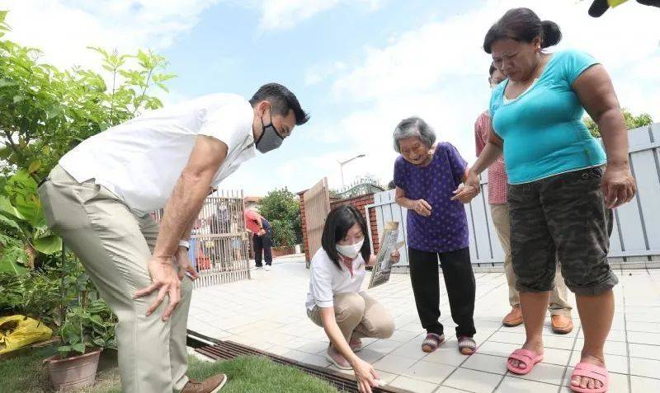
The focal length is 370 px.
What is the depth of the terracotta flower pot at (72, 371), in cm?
246.7
